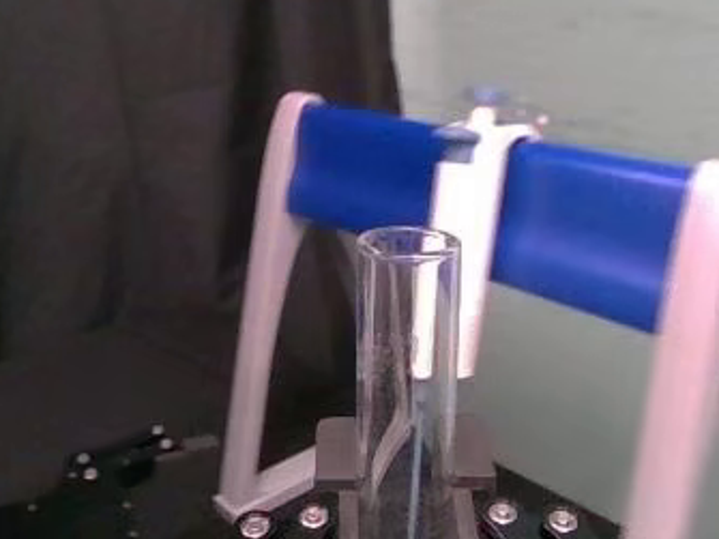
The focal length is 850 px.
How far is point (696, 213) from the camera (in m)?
0.323
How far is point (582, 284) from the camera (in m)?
0.369
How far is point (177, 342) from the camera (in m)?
0.810
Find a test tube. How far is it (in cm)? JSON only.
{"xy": [411, 265], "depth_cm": 13.6}
